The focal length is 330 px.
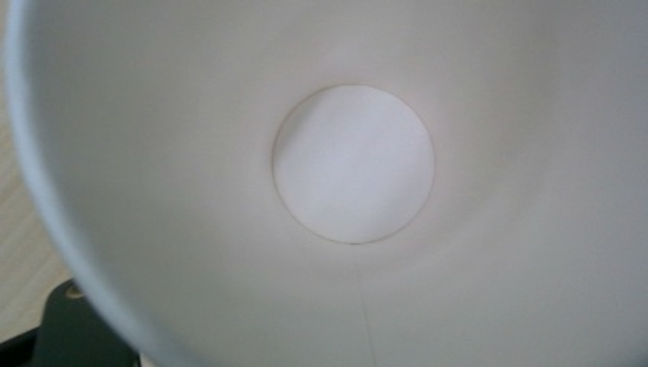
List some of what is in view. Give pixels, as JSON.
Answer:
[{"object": "cup", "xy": [352, 164]}]

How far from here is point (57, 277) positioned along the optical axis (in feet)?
0.399

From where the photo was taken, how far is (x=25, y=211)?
125mm

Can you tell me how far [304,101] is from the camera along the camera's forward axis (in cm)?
10.9

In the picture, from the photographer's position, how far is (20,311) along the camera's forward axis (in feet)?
0.394

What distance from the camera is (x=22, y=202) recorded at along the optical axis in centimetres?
12.5

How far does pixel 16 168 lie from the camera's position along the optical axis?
12.7 centimetres
